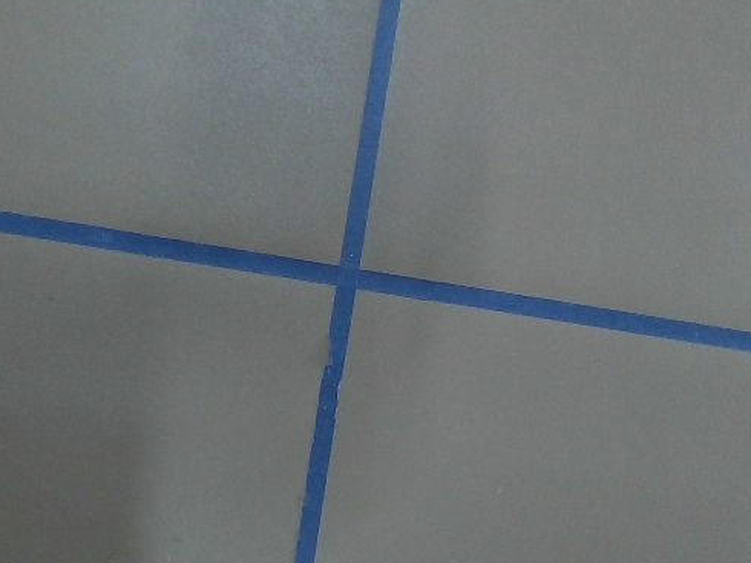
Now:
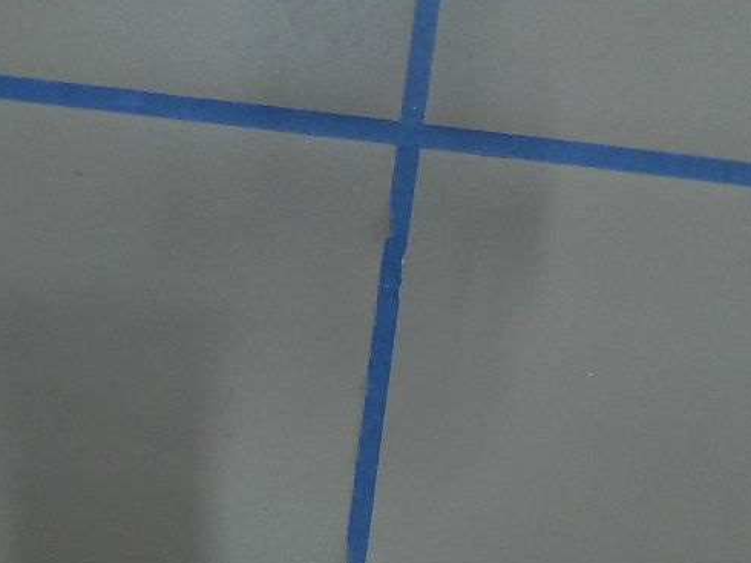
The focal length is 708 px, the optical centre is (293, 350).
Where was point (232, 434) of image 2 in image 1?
[180, 540]
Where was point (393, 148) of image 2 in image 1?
[332, 288]
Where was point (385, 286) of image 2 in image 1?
[323, 407]
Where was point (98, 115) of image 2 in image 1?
[72, 248]
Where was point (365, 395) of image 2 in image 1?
[302, 505]
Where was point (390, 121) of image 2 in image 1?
[330, 265]
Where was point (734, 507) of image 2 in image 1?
out of view
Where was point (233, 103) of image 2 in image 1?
[194, 244]
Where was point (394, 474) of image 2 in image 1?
out of view
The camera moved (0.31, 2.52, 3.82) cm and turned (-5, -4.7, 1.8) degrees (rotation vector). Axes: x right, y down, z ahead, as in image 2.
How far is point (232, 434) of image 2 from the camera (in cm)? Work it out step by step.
Same point in image 1: (180, 540)
Lens distortion: small
With the camera's turn undone = (180, 540) rotated by (5, 4.7, -1.8) degrees = (245, 476)
Parallax in y = 476 − 434 = 42 px
Pixels from centre = 476 − 350 = 126 px
Depth = (focal length × move down − pixels from centre × move ahead) ÷ parallax = (708 × 2.52 − 126 × 3.82) ÷ 42 = (1784.16 − 481.32) ÷ 42 = 1302.84 ÷ 42 = 31.0 cm
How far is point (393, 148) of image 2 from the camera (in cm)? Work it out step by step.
Same point in image 1: (332, 288)
Lens distortion: small
With the camera's turn undone = (332, 288) rotated by (5, 4.7, -1.8) degrees = (388, 222)
Parallax in y = 222 − 148 = 74 px
Pixels from centre = 222 − 350 = -128 px
Depth = (focal length × move down − pixels from centre × move ahead) ÷ parallax = (708 × 2.52 − (-128) × 3.82) ÷ 74 = (1784.16 − (-488.96)) ÷ 74 = 2273.12 ÷ 74 = 30.7 cm
